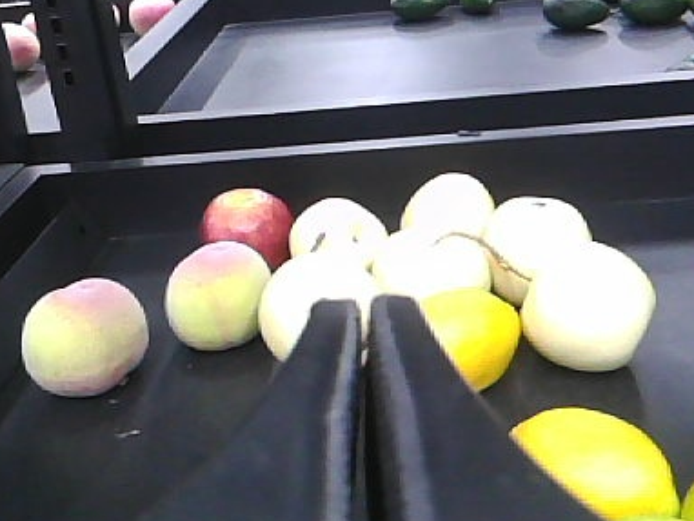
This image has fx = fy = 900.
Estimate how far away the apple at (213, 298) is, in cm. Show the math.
Actual size ≈ 8.0 cm
Edge pixels: (202, 350), (226, 240)
Size in the image = √((226 - 202)² + (350 - 240)²) = 113 px
Depth = focal length × actual size / size in the image = 900 × 8.0 / 113 = 63.7 cm
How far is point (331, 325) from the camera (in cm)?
10.6
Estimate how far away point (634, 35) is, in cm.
129.0
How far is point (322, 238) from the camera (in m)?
0.662
